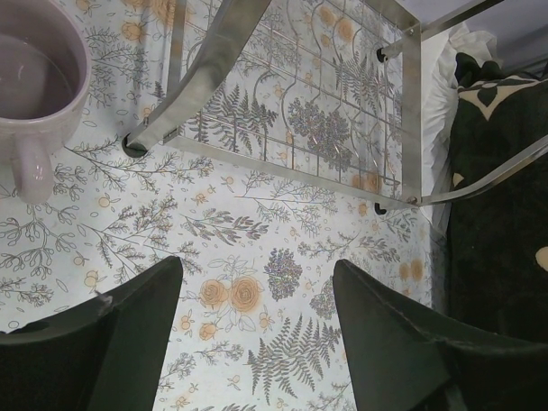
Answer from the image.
* **the lilac mug seen at (30, 51) distance to camera (centimeters):** 27.3
* **the lilac mug seen at (30, 51) sideways correction (centimeters; use signs: + is right):** -17.8
